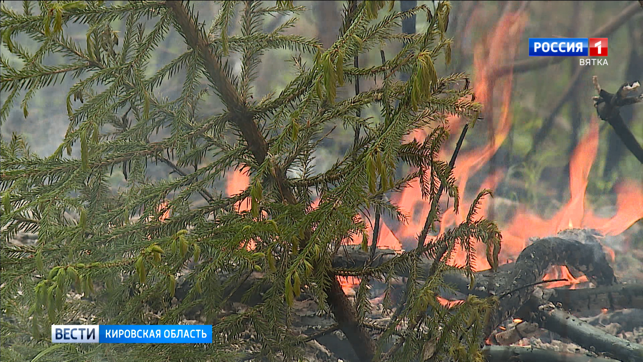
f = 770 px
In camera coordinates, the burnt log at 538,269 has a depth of 1.52 metres.
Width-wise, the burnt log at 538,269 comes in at 0.07 metres.
